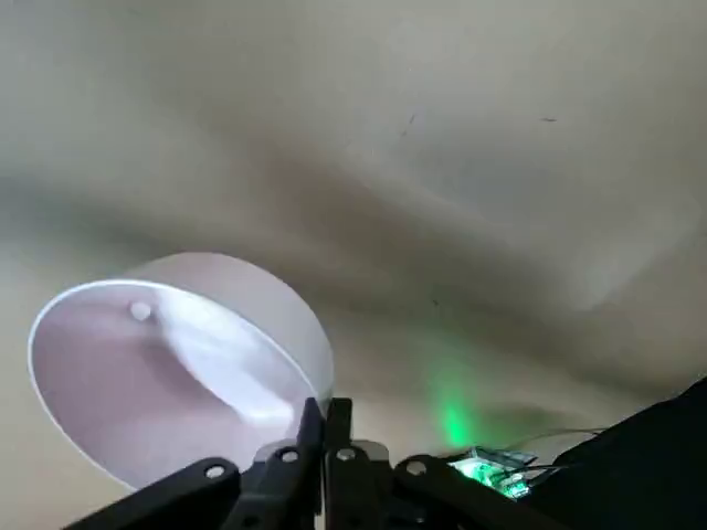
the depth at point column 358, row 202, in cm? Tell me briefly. The depth of point column 358, row 202 is 35.4 cm.
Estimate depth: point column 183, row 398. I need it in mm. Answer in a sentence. Point column 183, row 398 has a depth from the camera of 200 mm.
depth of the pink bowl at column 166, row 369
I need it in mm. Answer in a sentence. In this image, the depth of the pink bowl at column 166, row 369 is roughly 196 mm.
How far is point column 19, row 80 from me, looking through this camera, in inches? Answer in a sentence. The range from the camera to point column 19, row 80 is 10.4 in.
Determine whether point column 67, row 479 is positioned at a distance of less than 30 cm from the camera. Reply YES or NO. NO
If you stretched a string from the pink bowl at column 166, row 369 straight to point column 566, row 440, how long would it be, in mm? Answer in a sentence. The 3D distance between the pink bowl at column 166, row 369 and point column 566, row 440 comes to 767 mm.
